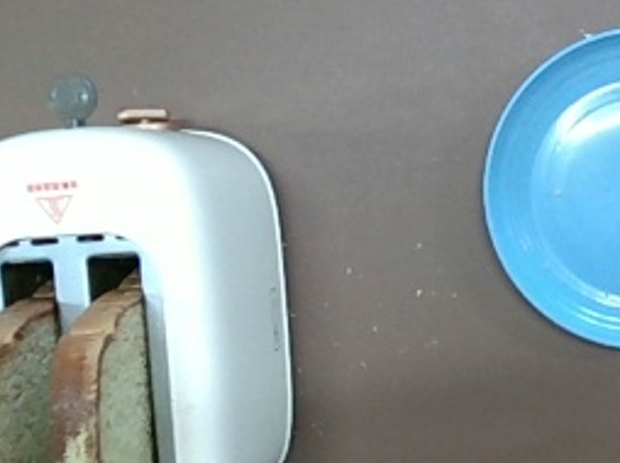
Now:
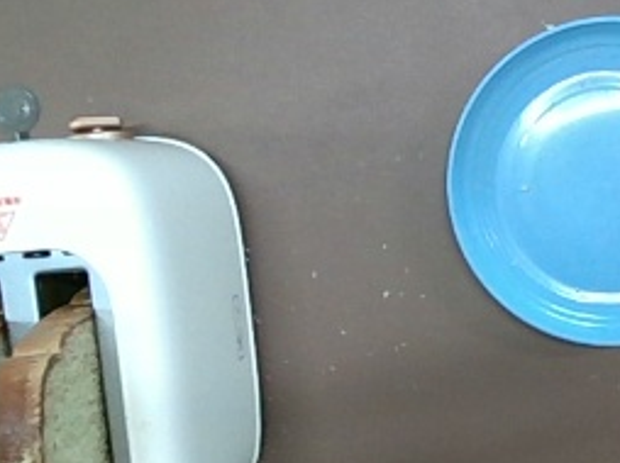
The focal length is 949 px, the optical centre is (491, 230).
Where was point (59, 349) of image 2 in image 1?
[113, 330]
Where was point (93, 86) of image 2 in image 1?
[140, 80]
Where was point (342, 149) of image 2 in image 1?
[381, 149]
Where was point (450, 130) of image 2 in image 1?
[487, 133]
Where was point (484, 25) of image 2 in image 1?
[523, 32]
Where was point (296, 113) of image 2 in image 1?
[337, 112]
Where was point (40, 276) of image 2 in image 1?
[92, 260]
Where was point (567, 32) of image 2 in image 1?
[605, 41]
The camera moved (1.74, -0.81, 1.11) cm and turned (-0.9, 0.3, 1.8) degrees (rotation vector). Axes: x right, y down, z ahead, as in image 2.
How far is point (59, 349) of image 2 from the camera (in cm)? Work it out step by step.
Same point in image 1: (113, 330)
Lens distortion: small
With the camera's turn undone = (113, 330) rotated by (0.9, -0.3, -1.8) degrees = (111, 327)
Disparity in x = 111 - 59 = 52 px
Pixels from centre = 111 - 491 = -380 px
Depth = (focal length * move right - pixels from centre * move ahead) / disparity = (949 * 1.74 - (-380) * 1.11) / 52 = (1651.26 - (-421.8)) / 52 = 2073.06 / 52 = 39.9 cm
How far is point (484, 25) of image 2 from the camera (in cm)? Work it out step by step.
Same point in image 1: (523, 32)
Lens distortion: small
With the camera's turn undone = (523, 32) rotated by (0.9, -0.3, -1.8) degrees = (512, 16)
Disparity in x = 512 - 484 = 28 px
Pixels from centre = 512 - 491 = 21 px
Depth = (focal length * move right - pixels from centre * move ahead) / disparity = (949 * 1.74 - 21 * 1.11) / 28 = (1651.26 - 23.31) / 28 = 1627.95 / 28 = 58.1 cm
